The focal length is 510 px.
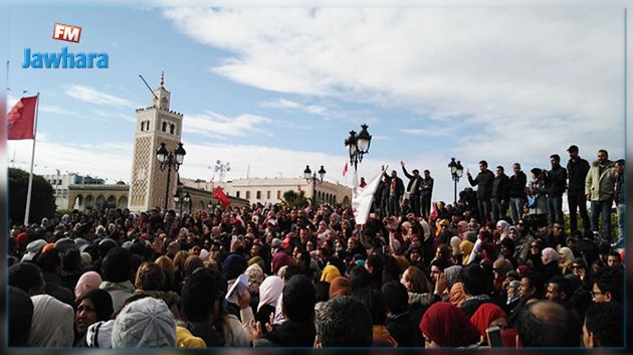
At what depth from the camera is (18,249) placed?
888 centimetres

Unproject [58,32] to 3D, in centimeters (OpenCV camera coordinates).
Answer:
(-266, -149, 522)

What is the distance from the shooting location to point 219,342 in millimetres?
3725

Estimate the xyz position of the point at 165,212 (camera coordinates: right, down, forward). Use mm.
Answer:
(-5219, 1214, 17438)

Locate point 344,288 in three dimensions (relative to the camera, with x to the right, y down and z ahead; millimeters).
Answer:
(261, 1043, 4766)

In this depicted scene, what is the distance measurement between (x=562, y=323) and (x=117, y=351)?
2.68m

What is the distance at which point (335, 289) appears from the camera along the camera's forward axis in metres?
4.75

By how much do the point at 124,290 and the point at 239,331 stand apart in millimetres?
1718

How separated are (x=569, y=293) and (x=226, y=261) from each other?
3.77 metres

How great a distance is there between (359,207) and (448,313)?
6845 millimetres

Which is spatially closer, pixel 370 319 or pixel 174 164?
pixel 370 319

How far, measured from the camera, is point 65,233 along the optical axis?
37.9 ft

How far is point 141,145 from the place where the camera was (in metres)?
63.9

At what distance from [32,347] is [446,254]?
18.2ft

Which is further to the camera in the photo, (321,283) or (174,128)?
(174,128)

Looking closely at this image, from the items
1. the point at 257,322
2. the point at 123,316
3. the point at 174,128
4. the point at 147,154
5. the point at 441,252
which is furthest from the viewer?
the point at 147,154

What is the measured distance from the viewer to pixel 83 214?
63.3 ft

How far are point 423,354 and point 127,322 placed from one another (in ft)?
6.05

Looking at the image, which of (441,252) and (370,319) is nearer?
(370,319)

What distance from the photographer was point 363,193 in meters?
10.4

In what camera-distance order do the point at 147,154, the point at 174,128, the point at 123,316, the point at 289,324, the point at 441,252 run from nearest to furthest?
the point at 123,316, the point at 289,324, the point at 441,252, the point at 174,128, the point at 147,154

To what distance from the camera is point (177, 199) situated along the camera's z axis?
30.2 m

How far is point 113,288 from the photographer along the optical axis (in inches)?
199
